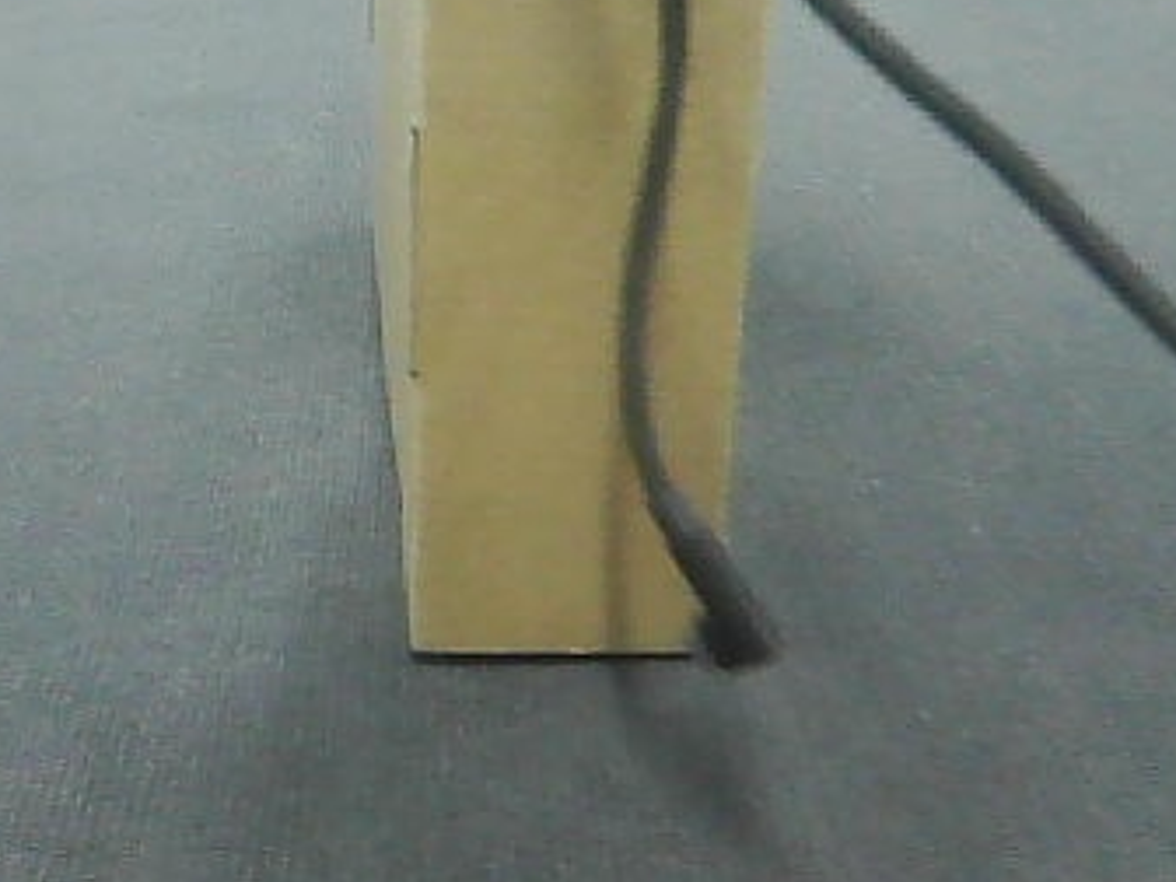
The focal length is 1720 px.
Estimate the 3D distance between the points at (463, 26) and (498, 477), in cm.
7.7
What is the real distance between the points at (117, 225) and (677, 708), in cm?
29.0
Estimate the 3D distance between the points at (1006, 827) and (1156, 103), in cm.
43.5
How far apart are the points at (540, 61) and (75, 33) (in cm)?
51.6
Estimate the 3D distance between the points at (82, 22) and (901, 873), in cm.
58.2
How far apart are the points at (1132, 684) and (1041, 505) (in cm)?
6.6
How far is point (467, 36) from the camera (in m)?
0.26
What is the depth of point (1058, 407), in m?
0.41
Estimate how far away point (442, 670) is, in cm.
30.5
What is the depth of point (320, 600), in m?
0.34
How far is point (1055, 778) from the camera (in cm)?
28.1
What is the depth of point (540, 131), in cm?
26.9
